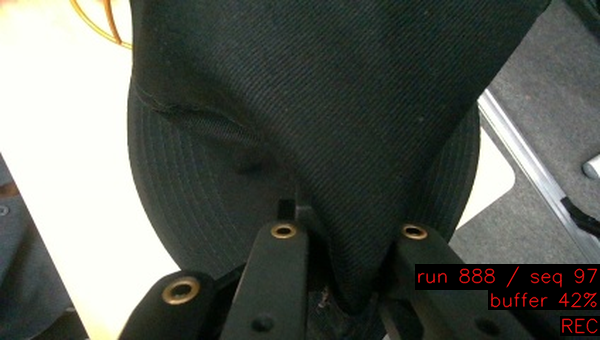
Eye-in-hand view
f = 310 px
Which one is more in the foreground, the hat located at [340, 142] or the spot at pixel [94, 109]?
hat located at [340, 142]
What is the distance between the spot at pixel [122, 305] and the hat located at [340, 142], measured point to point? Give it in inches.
15.9
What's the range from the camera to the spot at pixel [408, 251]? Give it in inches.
2.8
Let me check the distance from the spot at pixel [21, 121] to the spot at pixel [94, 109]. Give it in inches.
3.4
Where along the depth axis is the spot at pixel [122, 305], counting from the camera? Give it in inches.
14.4
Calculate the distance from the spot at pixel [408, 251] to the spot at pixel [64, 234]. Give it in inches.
17.4
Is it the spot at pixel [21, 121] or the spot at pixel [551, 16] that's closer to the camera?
spot at pixel [21, 121]
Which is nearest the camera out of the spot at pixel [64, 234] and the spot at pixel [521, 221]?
spot at pixel [64, 234]
